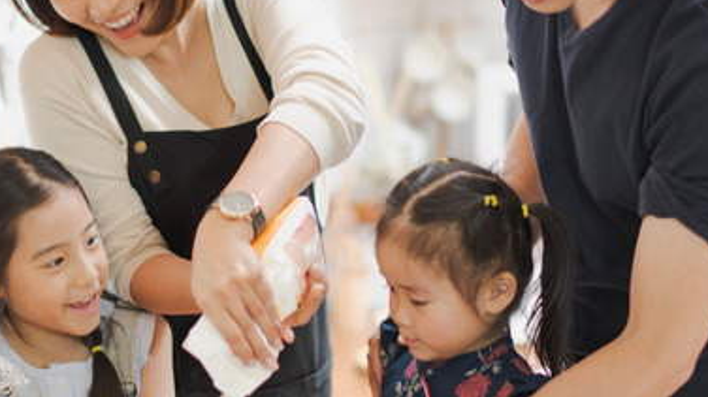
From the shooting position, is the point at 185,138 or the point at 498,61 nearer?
the point at 185,138

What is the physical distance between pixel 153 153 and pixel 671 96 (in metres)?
0.67

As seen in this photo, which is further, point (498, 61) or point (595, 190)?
point (498, 61)

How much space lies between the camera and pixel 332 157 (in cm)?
173

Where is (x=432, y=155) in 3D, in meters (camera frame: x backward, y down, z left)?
(-4.11, -0.12, -0.21)

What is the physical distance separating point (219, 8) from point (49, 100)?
0.23 meters

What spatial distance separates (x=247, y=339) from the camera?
1.49 meters

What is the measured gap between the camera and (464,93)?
4026mm

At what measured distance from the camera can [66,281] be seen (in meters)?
1.71

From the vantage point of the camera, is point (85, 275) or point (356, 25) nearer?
point (85, 275)

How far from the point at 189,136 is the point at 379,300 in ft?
6.68

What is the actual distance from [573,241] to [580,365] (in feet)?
0.79

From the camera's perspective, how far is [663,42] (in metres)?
1.40

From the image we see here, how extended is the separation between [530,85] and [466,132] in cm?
254

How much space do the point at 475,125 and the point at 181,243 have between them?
2343 mm

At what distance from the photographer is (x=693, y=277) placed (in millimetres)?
1334

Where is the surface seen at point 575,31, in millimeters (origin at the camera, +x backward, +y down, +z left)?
(-1526, -164, -216)

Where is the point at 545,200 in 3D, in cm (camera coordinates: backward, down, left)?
(-177, 0, -22)

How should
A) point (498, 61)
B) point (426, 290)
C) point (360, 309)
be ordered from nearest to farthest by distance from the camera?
1. point (426, 290)
2. point (360, 309)
3. point (498, 61)

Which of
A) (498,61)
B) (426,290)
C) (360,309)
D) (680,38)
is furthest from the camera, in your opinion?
(498,61)

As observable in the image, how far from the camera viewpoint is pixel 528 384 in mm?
1619

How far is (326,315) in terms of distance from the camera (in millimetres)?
2004

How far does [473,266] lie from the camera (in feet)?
5.31
